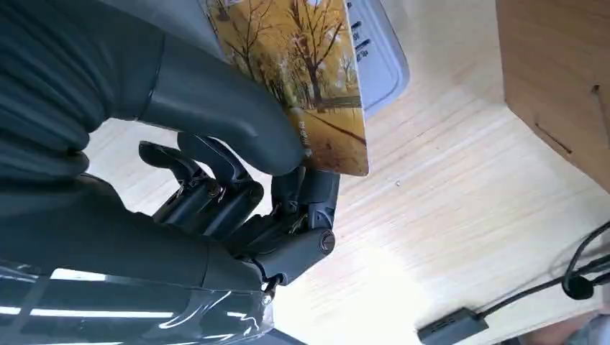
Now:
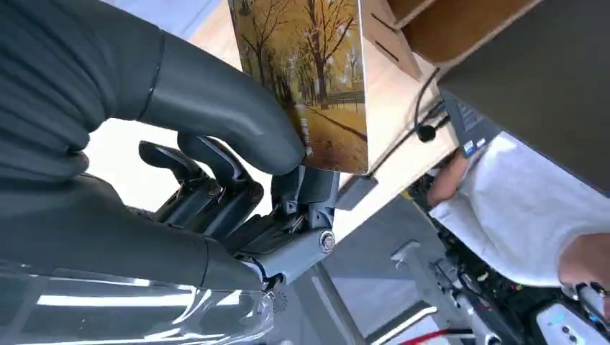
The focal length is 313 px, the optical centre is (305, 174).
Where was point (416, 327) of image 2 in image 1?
out of view
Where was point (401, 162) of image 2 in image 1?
[523, 308]
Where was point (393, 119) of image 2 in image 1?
[536, 259]
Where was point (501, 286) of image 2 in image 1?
out of view
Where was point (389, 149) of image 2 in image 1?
[514, 290]
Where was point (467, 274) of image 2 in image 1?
out of view
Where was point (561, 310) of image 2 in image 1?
out of view
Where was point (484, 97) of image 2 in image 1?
out of view
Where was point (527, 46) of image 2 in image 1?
out of view
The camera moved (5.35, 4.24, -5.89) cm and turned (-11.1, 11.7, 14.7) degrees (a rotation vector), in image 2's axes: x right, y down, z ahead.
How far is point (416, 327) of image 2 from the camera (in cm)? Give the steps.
In image 1: out of view, so can't triangulate
Depth ≈ 513.9 cm
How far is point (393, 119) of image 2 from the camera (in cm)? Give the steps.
In image 1: (536, 259)
Lens distortion: small
With the camera's turn undone = (536, 259) rotated by (11.1, -11.7, -14.7) degrees = (452, 145)
Shift in x = 452 − 393 = 59 px
Pixels from centre = 452 − 305 = 147 px
Depth = (focal length × move right − pixels from centre × move ahead) / shift = (313 × 5.35 − 147 × (-5.89)) / 59 = (1674.55 − (-865.83)) / 59 = 2540.38 / 59 = 43.1 cm
